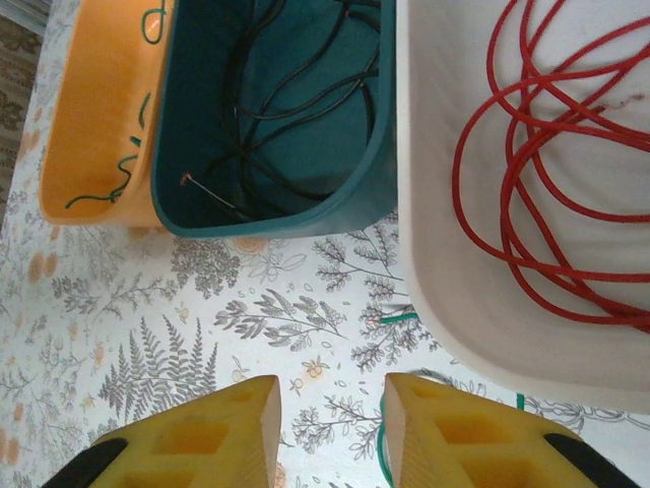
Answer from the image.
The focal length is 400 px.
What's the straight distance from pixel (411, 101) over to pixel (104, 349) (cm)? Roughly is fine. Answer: About 35 centimeters
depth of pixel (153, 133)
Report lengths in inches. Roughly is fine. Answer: About 10 inches
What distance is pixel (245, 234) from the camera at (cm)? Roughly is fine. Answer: About 19 centimeters
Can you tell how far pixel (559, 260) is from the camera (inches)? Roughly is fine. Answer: About 7 inches
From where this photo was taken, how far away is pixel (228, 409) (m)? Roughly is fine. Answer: About 0.07 meters
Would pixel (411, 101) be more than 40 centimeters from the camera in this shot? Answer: No
